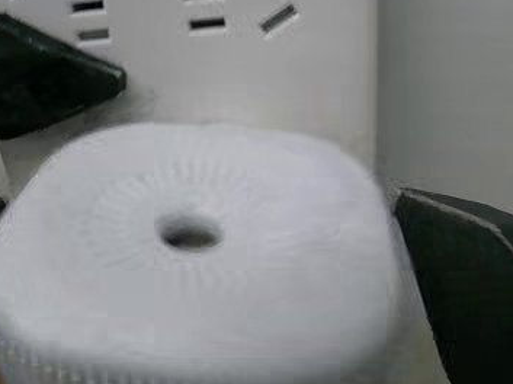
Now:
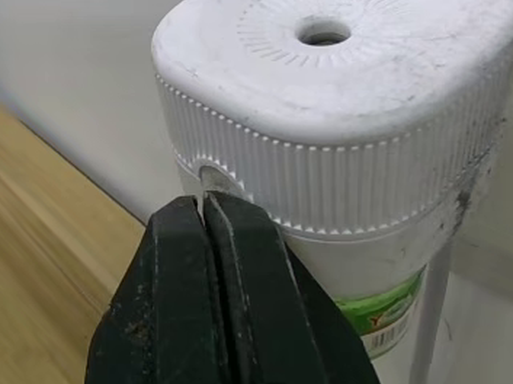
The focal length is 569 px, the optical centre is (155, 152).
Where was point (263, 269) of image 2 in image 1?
on the gripper
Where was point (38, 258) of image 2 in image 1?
out of view
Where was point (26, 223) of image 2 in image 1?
out of view
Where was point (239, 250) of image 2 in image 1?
on the gripper
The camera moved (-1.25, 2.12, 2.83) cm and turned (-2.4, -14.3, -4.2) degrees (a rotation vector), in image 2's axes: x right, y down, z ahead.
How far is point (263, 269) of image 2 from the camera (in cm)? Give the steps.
Match in image 1: it moves with the camera, so can't triangulate
Estimated depth ≈ 7.1 cm
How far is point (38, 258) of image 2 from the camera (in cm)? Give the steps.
Match in image 1: out of view, so can't triangulate
Estimated depth ≈ 46.7 cm
